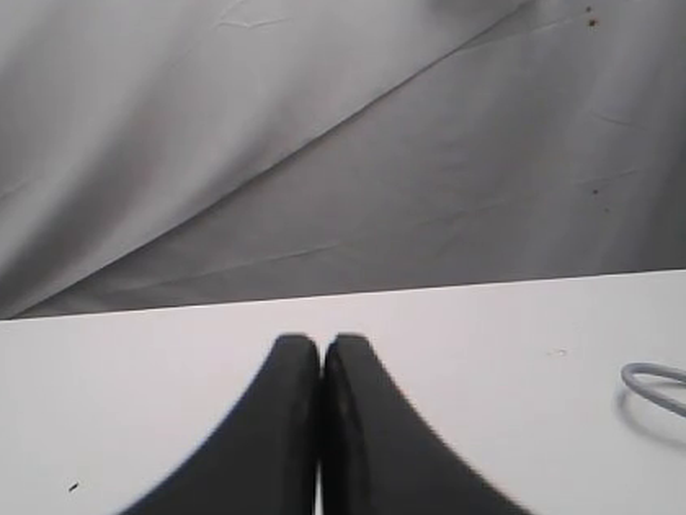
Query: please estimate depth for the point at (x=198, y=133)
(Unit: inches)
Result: 48.0
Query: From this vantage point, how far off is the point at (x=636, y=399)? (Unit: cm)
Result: 52.1
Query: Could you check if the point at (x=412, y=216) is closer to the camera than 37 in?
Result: Nope.
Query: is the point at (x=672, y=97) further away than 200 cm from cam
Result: Nope.
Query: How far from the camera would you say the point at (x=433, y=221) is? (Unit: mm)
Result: 1248
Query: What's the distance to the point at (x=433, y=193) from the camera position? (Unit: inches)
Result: 48.5
